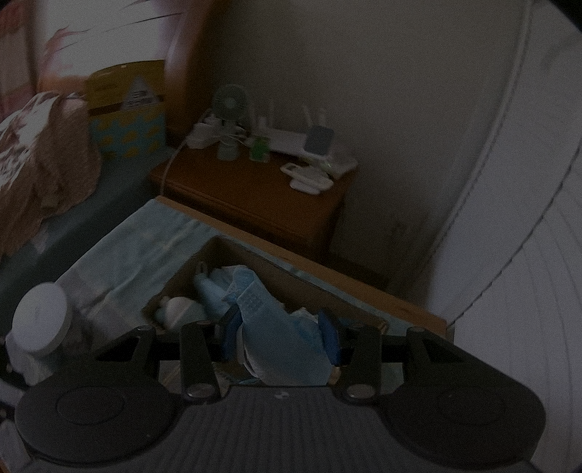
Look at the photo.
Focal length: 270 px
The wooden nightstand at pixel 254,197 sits 0.614 metres from the camera.
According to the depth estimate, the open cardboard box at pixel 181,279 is 0.290 metres from the camera.
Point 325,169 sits 0.689 metres from the camera.
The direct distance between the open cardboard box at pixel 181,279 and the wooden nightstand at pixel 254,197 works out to 0.363 metres.
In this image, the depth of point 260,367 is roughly 0.117 metres.
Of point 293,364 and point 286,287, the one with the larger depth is point 286,287.
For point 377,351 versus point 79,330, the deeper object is point 79,330.
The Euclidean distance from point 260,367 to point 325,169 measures 0.643 metres.
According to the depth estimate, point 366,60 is 0.594 metres from the camera.
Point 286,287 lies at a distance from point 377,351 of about 0.239 metres.
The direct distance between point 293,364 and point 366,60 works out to 0.787 metres.
